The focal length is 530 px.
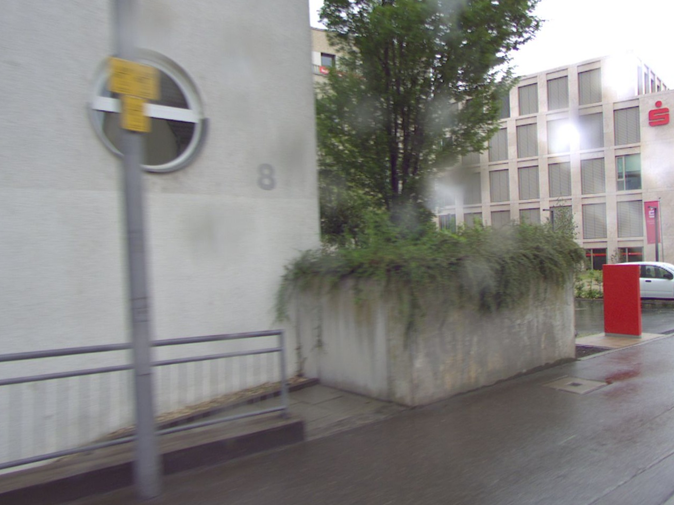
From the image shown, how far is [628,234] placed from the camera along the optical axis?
43.5 m

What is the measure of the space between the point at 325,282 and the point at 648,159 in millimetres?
44814

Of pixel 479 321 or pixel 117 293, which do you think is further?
pixel 479 321

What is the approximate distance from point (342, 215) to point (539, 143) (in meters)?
43.0

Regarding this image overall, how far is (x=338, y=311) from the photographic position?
6.04 m

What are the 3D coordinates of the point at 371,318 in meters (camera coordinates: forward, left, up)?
(5.63, -0.37, -0.68)

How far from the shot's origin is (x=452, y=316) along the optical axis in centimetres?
563

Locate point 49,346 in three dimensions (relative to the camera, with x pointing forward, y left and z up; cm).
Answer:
(488, 261, -82)

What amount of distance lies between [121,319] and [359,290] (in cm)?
242

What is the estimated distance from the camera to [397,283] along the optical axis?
17.4ft

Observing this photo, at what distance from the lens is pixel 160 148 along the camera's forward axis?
697cm

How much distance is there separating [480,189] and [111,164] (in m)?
48.6

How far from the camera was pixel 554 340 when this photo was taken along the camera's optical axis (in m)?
7.10

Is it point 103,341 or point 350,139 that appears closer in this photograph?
point 103,341

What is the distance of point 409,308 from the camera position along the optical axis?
521 centimetres

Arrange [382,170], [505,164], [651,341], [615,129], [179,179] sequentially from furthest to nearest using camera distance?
[505,164]
[615,129]
[651,341]
[382,170]
[179,179]

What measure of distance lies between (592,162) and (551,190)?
4.19 meters

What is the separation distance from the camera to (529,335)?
666 centimetres

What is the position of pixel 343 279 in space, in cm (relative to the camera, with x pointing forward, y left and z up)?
(595, -8, -29)

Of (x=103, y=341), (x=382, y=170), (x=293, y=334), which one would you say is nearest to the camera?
(x=103, y=341)

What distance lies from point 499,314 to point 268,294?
2.79 meters

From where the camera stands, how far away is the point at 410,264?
5.20 meters

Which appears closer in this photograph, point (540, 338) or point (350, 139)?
point (540, 338)
